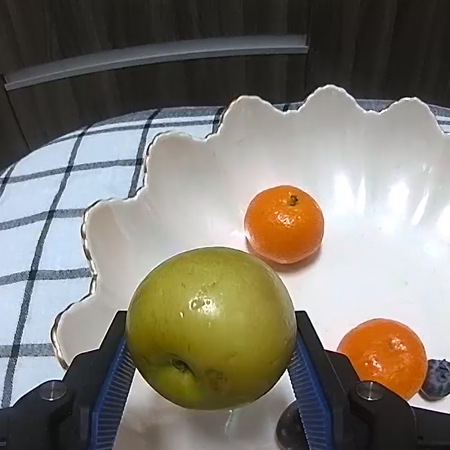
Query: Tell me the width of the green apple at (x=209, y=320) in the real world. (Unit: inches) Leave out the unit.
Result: 1.8
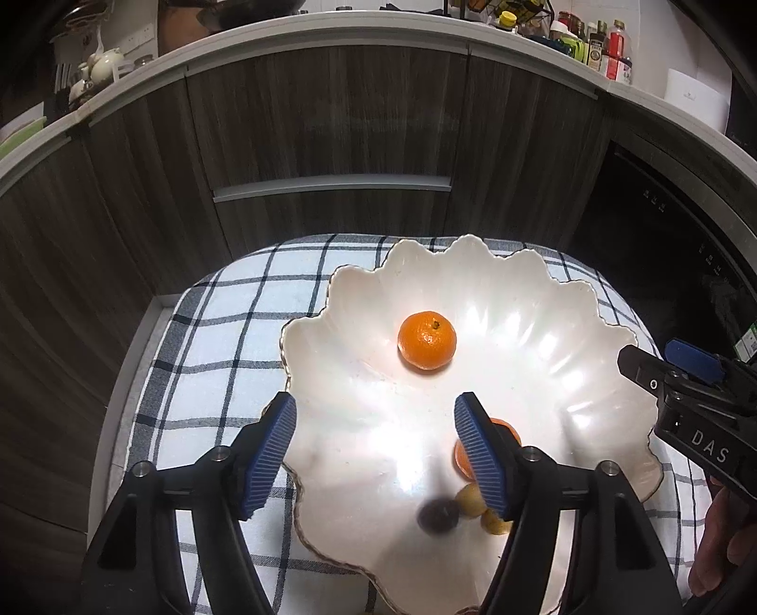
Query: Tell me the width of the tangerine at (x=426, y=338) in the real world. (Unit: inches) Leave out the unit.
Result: 1.8
